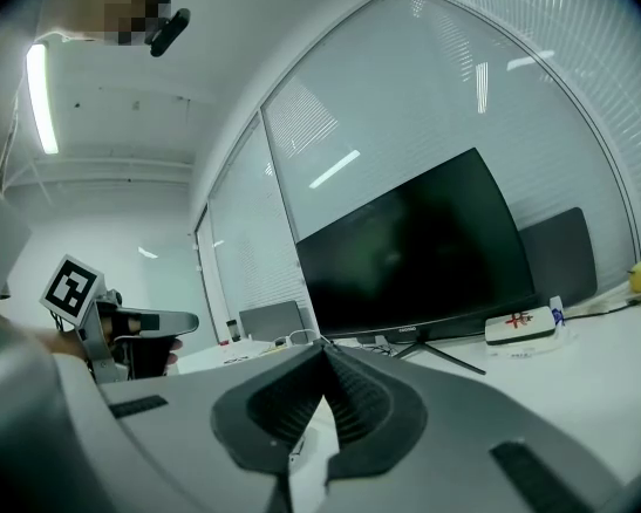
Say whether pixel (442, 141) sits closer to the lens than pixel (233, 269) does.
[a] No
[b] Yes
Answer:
b
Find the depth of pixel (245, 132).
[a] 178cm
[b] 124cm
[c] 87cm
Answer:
b
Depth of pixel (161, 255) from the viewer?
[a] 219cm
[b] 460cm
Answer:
a
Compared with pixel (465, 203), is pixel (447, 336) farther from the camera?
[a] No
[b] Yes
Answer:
b
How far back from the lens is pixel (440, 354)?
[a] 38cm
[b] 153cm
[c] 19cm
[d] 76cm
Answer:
a
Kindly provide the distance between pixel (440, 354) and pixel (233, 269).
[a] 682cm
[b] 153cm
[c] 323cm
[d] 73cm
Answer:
b
